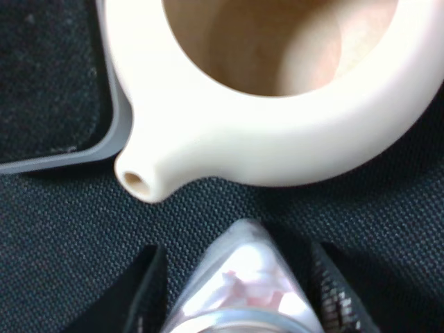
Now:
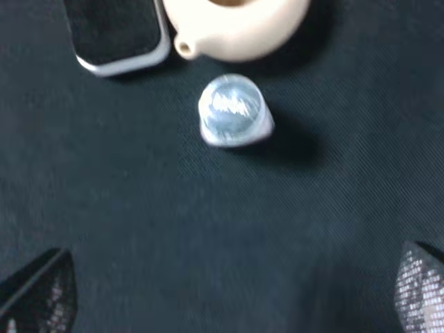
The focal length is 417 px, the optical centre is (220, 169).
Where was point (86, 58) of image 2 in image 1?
out of view
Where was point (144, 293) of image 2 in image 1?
out of view
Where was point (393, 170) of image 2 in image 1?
out of view
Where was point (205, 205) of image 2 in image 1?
out of view
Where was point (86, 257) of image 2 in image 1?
out of view
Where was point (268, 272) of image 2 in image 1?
out of view
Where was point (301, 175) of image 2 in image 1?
out of view
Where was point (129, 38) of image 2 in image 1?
[38, 117]
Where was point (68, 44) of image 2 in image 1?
out of view
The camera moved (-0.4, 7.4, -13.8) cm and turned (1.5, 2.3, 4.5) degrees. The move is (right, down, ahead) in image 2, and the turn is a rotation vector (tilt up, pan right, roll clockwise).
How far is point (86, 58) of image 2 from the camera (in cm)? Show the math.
Same point in image 1: out of view, so can't triangulate
Depth ~ 26.5 cm
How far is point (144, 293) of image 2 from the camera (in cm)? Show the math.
Same point in image 1: out of view, so can't triangulate
Depth ~ 29.4 cm
